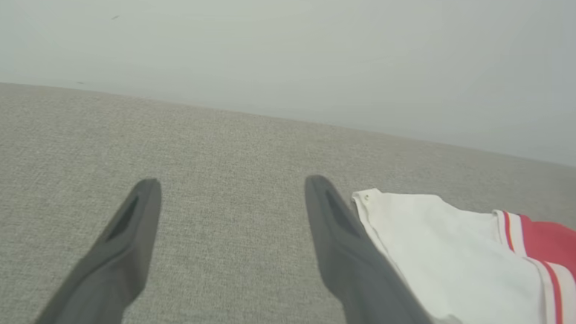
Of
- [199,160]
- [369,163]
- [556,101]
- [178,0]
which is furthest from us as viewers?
[556,101]

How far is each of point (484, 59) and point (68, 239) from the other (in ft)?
1.936

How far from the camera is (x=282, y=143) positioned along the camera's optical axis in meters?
0.363

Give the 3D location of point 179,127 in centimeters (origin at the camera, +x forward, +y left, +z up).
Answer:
(35.7, 10.9, 3.5)

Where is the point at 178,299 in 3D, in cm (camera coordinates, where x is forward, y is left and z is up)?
(19.4, 6.0, -7.5)

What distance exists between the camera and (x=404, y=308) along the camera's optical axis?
0.067 metres

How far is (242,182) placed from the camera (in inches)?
11.45

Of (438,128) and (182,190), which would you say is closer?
(182,190)

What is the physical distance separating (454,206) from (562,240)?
7.4cm

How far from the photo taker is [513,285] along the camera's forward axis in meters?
0.226

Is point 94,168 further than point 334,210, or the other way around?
point 94,168

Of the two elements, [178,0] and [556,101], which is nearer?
[178,0]

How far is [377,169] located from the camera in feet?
1.158

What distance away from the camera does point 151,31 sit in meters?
0.513

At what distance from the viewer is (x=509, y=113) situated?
62.0cm

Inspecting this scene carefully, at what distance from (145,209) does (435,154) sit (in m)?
0.383

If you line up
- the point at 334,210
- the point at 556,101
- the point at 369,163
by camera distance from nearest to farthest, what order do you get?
the point at 334,210
the point at 369,163
the point at 556,101

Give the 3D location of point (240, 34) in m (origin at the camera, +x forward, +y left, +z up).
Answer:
(0.523, 0.070, 0.184)

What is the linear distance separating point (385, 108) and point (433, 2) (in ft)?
0.537

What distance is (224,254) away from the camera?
22.5 cm

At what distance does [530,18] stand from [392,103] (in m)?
0.217

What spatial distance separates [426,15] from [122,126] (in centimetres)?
43.5

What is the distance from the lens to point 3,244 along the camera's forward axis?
196 mm
